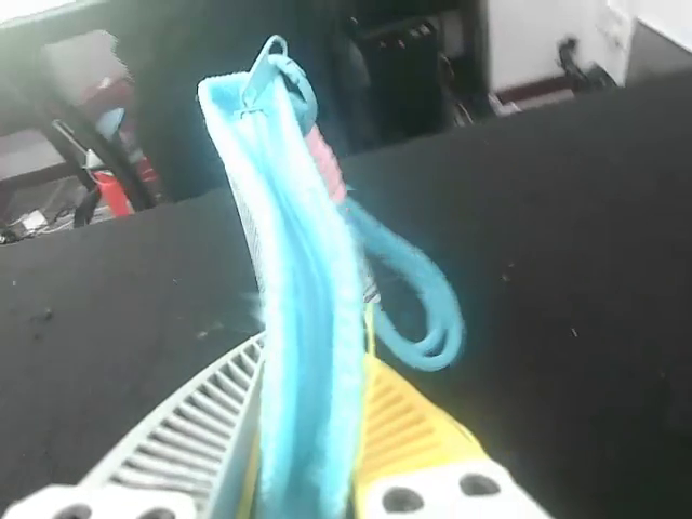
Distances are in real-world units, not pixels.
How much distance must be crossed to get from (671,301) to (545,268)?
0.080 m

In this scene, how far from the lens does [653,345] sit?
298 mm

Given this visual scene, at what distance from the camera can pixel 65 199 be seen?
1786mm

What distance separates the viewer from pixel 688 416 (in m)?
0.262

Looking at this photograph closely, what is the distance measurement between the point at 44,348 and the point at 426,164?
0.402 metres

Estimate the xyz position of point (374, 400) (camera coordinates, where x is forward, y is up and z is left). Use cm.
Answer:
(10.9, -3.2, -0.9)

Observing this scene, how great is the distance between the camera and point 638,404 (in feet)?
0.900

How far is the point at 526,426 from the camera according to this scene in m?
0.281

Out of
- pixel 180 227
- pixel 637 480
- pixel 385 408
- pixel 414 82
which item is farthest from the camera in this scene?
pixel 414 82

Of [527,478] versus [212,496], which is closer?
[212,496]

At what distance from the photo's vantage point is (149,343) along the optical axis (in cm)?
41.2

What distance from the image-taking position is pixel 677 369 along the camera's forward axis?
28.3 cm

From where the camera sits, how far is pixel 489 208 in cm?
43.2

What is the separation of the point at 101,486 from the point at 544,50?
5.891ft

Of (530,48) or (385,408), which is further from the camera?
(530,48)

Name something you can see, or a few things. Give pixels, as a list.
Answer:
- small pink tag [328,161]

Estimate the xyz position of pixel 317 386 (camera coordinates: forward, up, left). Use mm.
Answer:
(108, -29, 4)

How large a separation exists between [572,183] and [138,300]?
1.323ft
